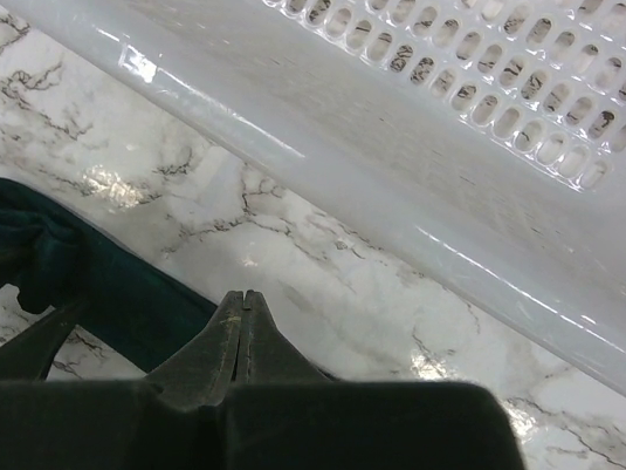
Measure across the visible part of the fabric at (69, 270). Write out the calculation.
Real size: about 4.8 cm
Endpoints: (44, 310), (96, 230)
Size in the image = sqrt((96 - 44)^2 + (310 - 230)^2) = 95 px
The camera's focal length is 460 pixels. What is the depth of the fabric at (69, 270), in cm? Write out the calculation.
Distance = focal length * real size / size in the image = 460 * 4.8 / 95 = 23.2 cm
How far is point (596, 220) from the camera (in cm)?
16.9
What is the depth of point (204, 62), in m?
0.10
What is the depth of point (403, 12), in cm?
17.8
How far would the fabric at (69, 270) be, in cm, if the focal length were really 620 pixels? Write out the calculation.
Distance = focal length * real size / size in the image = 620 * 4.8 / 95 = 31.3 cm
